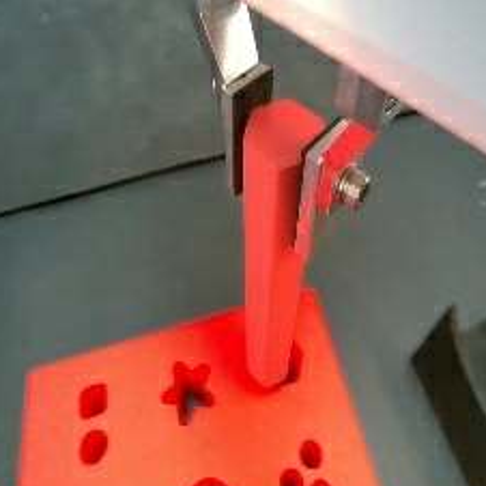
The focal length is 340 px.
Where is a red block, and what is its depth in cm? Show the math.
Position in the image: (110, 448)
Endpoints: (24, 419), (355, 419)
Size in the image = 355 - 24 = 331 px
True size ~ 23.5 cm
Depth = focal length * true size / size in the image = 340 * 23.5 / 331 = 24.1 cm
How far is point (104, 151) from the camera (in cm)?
38.5
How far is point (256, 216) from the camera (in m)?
0.146
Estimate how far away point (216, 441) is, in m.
0.233
